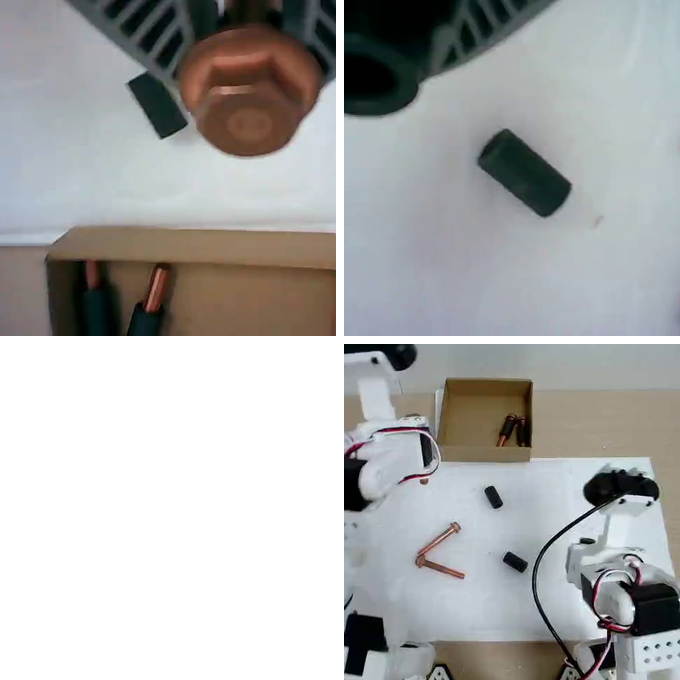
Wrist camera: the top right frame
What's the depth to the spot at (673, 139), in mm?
Roughly 236 mm.
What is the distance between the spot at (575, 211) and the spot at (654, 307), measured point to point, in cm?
Roughly 9.0 cm.
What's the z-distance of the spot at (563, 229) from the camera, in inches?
Roughly 9.8 in.
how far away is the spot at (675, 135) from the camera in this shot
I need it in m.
Roughly 0.236 m.
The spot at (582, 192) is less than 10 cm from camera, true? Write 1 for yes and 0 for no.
0
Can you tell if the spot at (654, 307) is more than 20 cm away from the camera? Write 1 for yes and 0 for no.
1
